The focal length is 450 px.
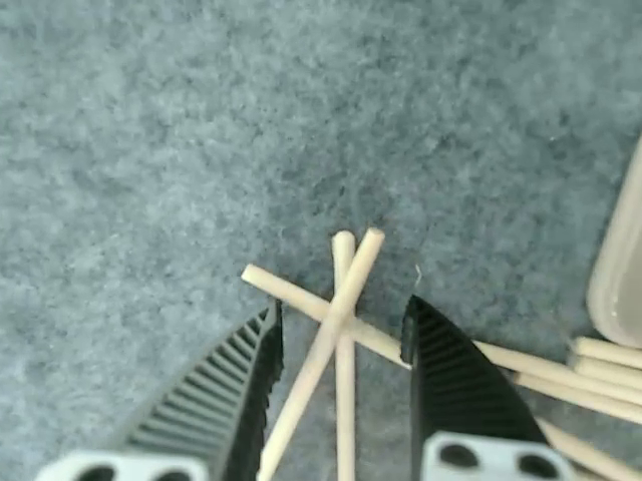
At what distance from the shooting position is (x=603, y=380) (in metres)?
0.13

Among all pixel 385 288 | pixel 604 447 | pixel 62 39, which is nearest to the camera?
pixel 62 39

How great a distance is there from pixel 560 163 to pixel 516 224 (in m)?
0.02

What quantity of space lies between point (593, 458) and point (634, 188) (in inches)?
3.44

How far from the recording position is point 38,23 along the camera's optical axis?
100 mm

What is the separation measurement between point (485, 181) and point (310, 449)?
0.10m

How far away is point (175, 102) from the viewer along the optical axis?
0.11 m

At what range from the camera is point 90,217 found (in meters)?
0.11

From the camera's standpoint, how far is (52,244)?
11.6 centimetres

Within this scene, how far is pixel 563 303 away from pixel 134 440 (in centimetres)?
11.3

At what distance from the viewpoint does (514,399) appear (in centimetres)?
8.9

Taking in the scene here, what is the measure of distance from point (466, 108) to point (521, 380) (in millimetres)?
81

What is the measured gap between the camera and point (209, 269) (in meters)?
0.12

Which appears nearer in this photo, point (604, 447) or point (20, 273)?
point (20, 273)

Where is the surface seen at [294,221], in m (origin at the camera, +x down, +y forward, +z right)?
(-0.005, 0.117, -0.006)

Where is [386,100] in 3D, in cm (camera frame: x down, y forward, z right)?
(-3.3, 10.8, 1.6)

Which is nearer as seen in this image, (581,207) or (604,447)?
(581,207)

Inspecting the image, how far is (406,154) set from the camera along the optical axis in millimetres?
112

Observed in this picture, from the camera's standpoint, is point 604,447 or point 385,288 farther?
point 604,447

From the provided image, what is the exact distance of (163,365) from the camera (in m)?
0.13

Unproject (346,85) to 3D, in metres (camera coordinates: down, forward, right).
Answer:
(-0.036, 0.106, 0.007)

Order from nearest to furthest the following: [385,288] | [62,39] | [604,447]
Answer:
[62,39]
[385,288]
[604,447]

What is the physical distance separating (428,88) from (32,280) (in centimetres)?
11.2
